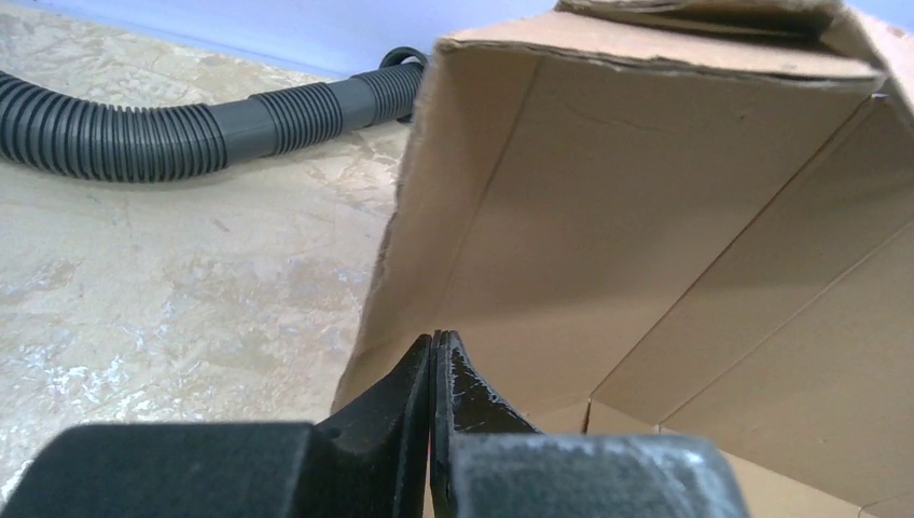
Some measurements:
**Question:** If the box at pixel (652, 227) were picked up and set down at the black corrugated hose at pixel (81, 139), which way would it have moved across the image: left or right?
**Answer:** left

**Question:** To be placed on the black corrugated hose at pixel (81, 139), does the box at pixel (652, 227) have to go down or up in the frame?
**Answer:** up

